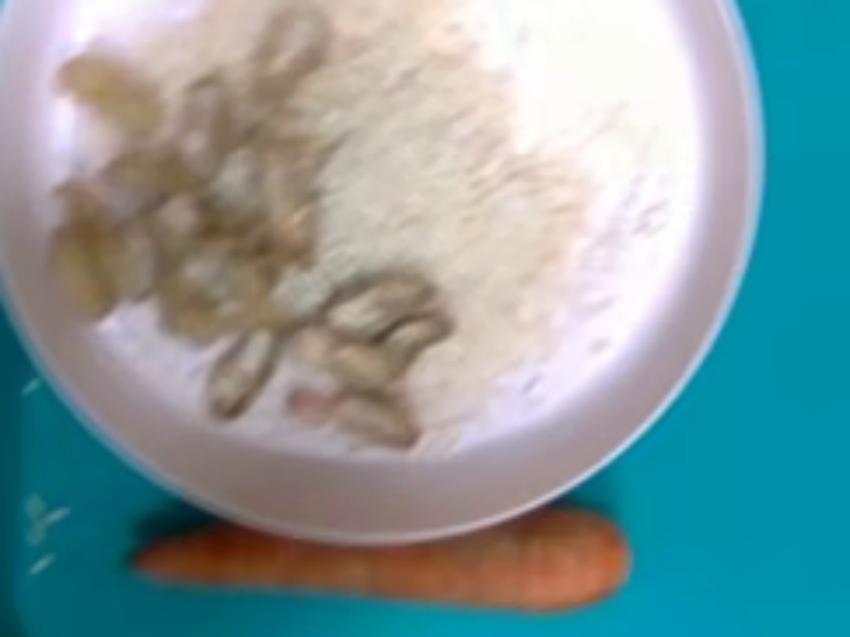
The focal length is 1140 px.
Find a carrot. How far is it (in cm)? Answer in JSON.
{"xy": [543, 561], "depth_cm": 29.2}
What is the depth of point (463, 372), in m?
0.30
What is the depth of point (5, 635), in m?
0.30
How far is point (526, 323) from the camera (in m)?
0.30
